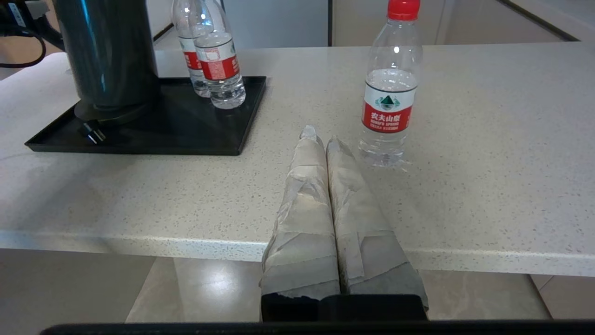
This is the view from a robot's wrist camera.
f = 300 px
[request] Tell me how far it is between point x=179, y=162 and point x=406, y=82.
Options: 33 cm | 21 cm
[reply] 33 cm
[request] distance from camera to point x=382, y=48?
Options: 32 cm | 69 cm
[reply] 32 cm
[request] How far is point x=204, y=303 located from point x=486, y=181?
Options: 111 cm | 492 cm | 1034 cm | 234 cm
[reply] 111 cm
[request] Depth estimate for point x=179, y=162, please.
Options: 7 cm | 24 cm | 13 cm | 45 cm
[reply] 45 cm
[request] Estimate the real-world distance between point x=482, y=117 and point x=382, y=48.
Options: 54 cm | 28 cm
[reply] 28 cm
